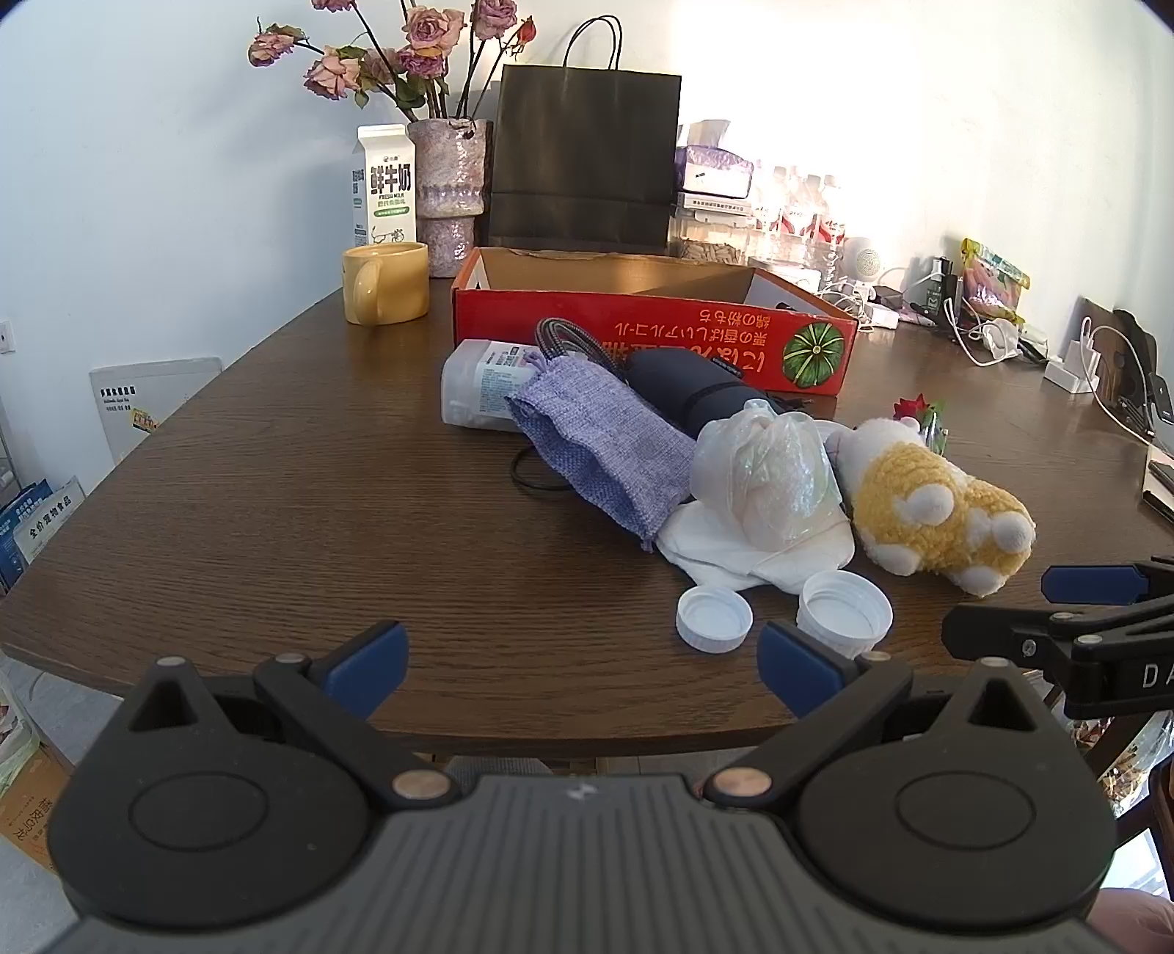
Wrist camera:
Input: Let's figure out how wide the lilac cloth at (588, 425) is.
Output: 8.8 centimeters.
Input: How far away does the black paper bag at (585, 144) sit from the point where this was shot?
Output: 64.5 centimeters.
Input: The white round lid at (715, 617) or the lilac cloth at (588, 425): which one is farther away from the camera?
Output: The lilac cloth.
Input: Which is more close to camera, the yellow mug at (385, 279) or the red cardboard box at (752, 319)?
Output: The red cardboard box.
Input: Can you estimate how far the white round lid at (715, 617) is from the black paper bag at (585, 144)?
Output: 68.8 centimeters.
